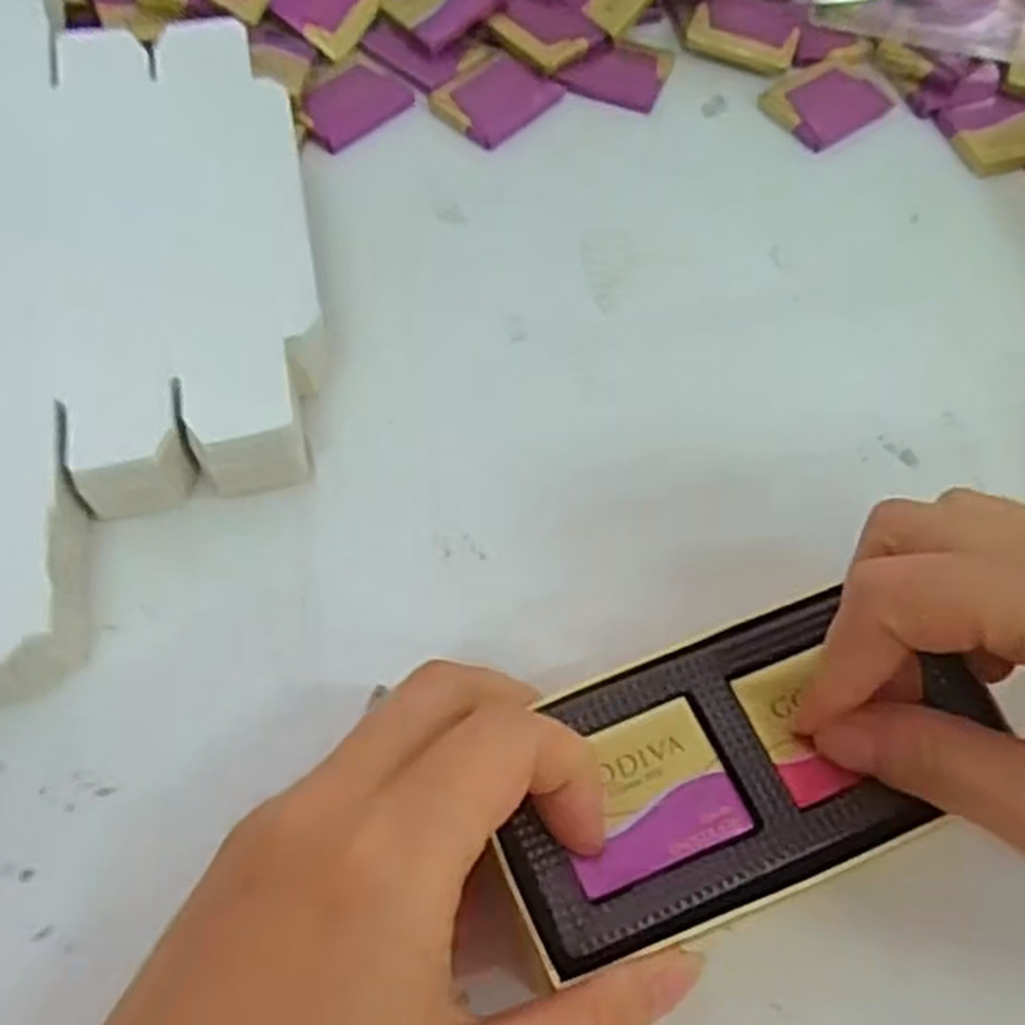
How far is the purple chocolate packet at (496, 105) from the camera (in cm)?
35.9
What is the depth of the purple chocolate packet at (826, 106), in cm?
36.7
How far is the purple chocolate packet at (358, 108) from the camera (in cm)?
35.5
